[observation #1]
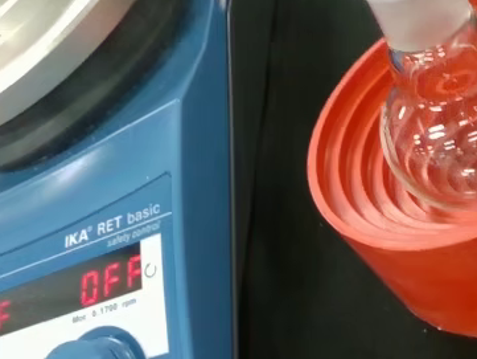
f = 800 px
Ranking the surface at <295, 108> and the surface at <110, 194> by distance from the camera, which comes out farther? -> the surface at <295, 108>
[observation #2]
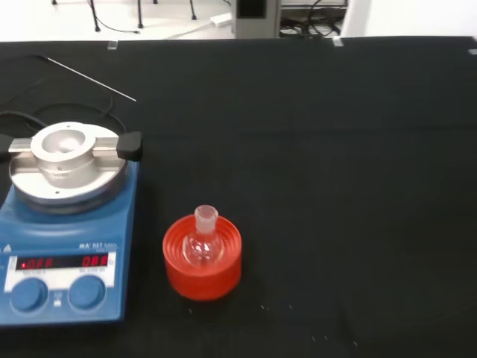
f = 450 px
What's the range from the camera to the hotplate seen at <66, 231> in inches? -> around 21.2 inches
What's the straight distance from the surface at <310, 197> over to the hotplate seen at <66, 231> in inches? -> around 13.3 inches
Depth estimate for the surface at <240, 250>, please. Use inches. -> around 21.1 inches
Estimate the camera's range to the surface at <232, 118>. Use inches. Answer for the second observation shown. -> around 31.9 inches
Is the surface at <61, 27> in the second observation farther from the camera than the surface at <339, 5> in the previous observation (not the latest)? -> yep
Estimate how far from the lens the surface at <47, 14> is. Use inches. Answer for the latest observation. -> around 104.2 inches
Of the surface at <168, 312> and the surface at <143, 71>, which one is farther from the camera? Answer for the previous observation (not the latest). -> the surface at <143, 71>
